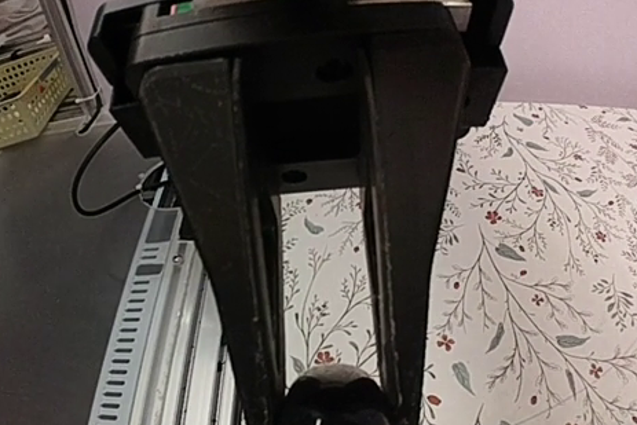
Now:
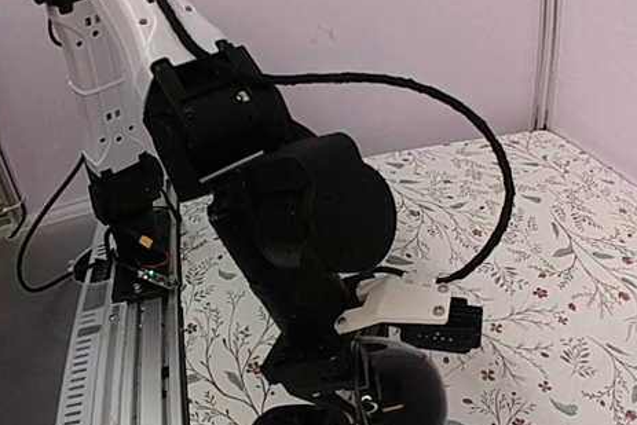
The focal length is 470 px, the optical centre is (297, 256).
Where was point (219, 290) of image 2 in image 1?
[301, 247]
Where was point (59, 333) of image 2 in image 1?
[116, 266]
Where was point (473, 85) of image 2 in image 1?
[624, 45]
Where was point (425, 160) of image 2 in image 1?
[557, 121]
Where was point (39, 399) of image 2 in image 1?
[84, 345]
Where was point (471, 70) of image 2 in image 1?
[625, 28]
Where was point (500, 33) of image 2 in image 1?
out of view
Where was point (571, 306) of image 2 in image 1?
out of view
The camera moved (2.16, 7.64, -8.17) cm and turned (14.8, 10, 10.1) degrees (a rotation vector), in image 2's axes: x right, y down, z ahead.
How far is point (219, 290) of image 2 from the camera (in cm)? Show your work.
In image 1: (301, 247)
Lens distortion: small
Without the rotation = (301, 247) rotated by (-14.8, -10, -10.1) degrees = (226, 378)
Disparity in y = 378 - 290 = 88 px
Pixels from centre = 378 - 256 = 122 px
Depth = (focal length * move down - pixels from centre * move ahead) / disparity = (470 * 7.64 - 122 * (-8.17)) / 88 = (3590.8 - (-996.74)) / 88 = 4587.54 / 88 = 52.1 cm
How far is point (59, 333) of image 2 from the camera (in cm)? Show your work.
In image 1: (116, 266)
Lens distortion: too large to triangulate
Depth by eye ~ 49.3 cm
